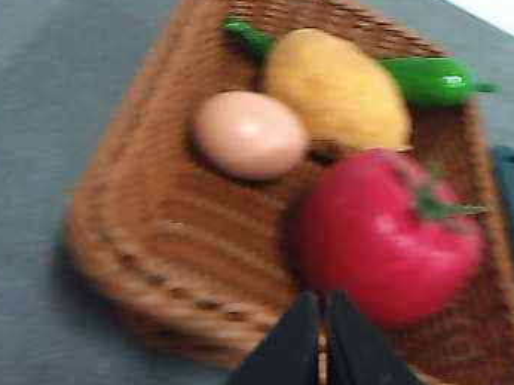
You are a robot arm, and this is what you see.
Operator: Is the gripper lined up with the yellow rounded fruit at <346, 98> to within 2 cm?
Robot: No.
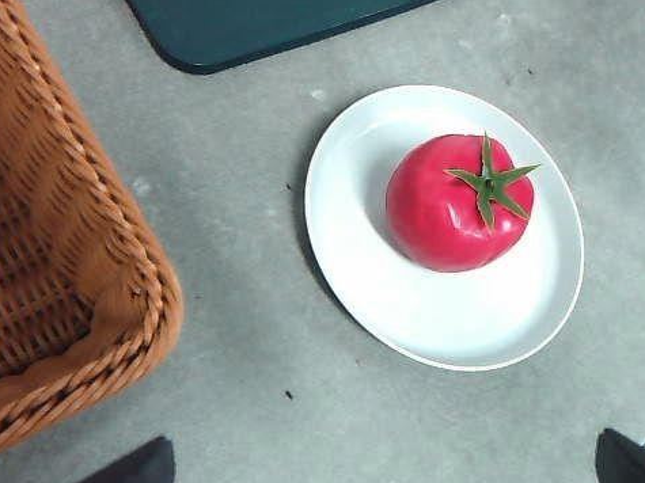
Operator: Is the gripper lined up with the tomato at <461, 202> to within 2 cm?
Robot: No.
